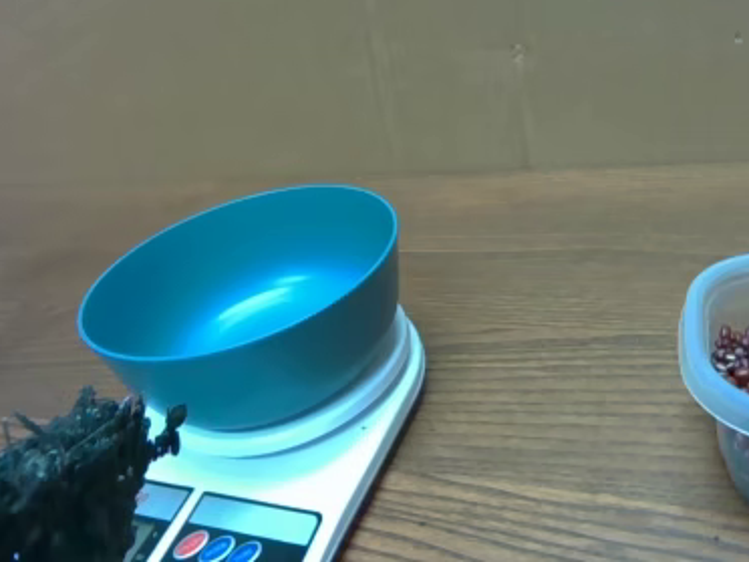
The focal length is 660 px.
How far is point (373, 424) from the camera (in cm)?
33.6
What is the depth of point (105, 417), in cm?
8.4
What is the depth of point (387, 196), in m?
0.659
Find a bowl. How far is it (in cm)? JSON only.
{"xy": [238, 317], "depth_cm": 40.9}
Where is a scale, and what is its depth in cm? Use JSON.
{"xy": [256, 498], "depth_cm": 30.4}
